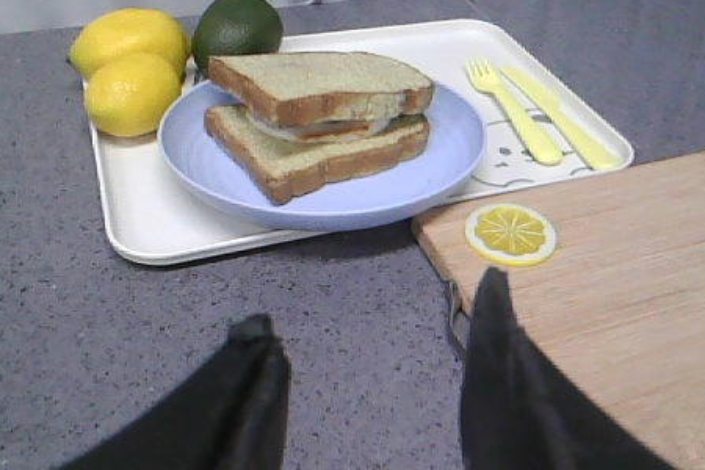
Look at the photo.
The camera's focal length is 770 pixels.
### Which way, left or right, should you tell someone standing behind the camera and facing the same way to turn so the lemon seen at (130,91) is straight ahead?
Left.

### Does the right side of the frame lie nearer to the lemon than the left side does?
No.

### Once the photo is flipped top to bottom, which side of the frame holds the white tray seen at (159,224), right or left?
Left.

